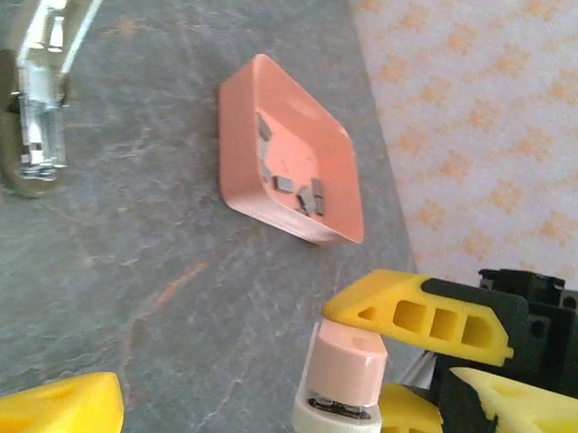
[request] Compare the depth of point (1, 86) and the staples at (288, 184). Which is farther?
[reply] the staples at (288, 184)
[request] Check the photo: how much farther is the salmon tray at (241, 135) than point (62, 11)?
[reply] 13.1 cm
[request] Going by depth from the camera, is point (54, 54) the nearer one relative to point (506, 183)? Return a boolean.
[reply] true
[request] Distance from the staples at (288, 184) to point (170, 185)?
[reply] 14.8 cm
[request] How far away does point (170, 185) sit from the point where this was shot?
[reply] 28.6 cm
